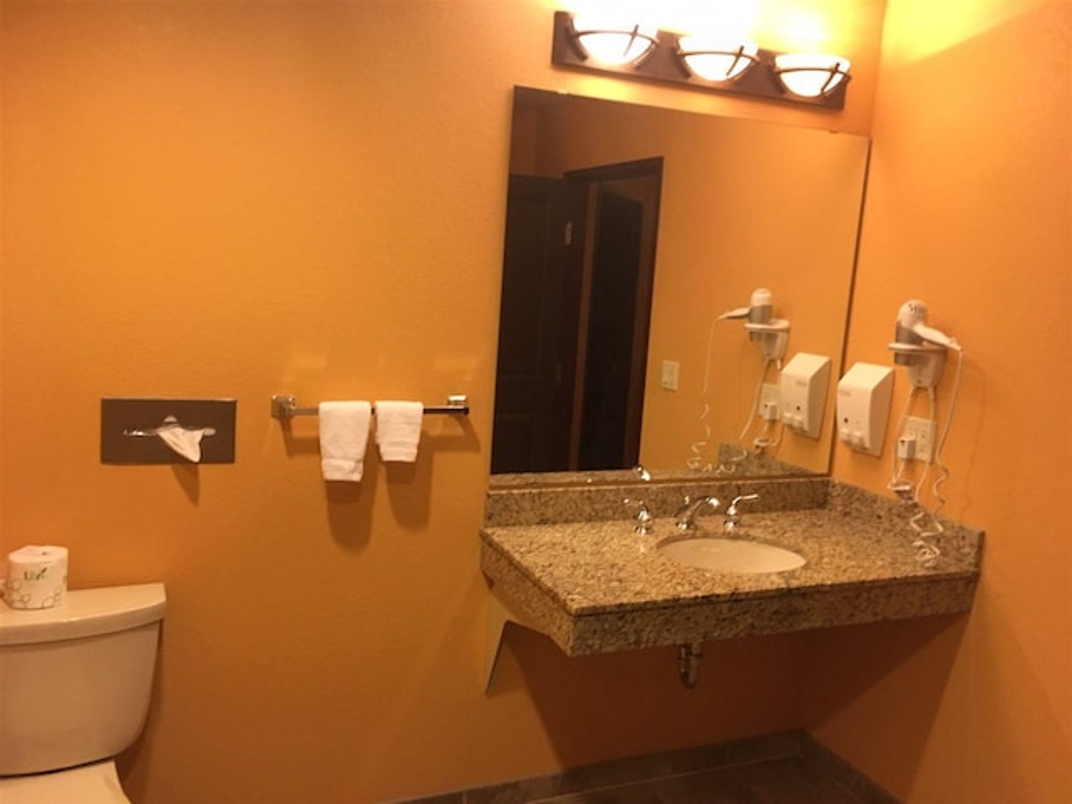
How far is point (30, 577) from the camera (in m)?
1.752
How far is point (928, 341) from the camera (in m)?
2.180
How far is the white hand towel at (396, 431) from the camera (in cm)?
202.1
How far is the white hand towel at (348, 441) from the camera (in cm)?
197.9
